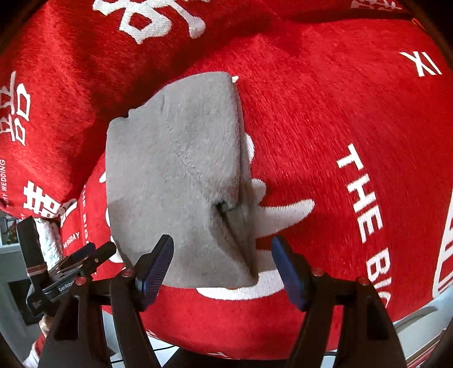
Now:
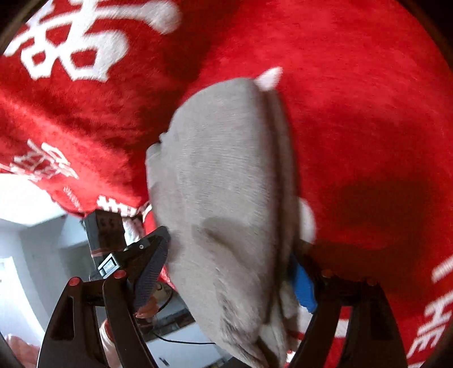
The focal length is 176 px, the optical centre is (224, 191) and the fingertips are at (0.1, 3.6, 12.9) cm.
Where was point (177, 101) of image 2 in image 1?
[159, 85]
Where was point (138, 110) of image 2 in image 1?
[135, 78]
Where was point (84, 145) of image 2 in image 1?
[72, 91]
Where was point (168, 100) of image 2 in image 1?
[156, 81]
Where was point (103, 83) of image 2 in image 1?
[135, 45]
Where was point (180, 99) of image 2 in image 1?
[163, 84]
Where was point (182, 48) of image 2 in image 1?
[190, 49]
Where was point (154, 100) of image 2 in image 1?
[149, 76]
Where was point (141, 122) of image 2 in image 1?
[129, 90]
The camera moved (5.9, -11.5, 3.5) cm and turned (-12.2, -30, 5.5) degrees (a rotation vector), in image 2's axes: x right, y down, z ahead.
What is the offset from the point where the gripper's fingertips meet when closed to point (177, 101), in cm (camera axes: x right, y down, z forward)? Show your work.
In image 1: (159, 85)
Lens distortion: too large to triangulate
Estimated depth: about 19.4 cm
Right of the camera: about -6.0 cm
Down from the camera: about -11.3 cm
From the fingertips = (right, down, depth) - fingertips = (-6.0, -11.3, 19.4) - (0.1, 3.6, 12.9) = (-6.1, -14.9, 6.5) cm
Would the fingertips close on that exact spot? no
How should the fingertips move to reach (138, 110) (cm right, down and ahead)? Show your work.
In image 1: (135, 78)
Lens distortion: too large to triangulate
Estimated depth: about 18.0 cm
Right of the camera: about -10.7 cm
Down from the camera: about -10.0 cm
From the fingertips = (right, down, depth) - fingertips = (-10.7, -10.0, 18.0) - (0.1, 3.6, 12.9) = (-10.8, -13.6, 5.1) cm
Would the fingertips close on that exact spot? no
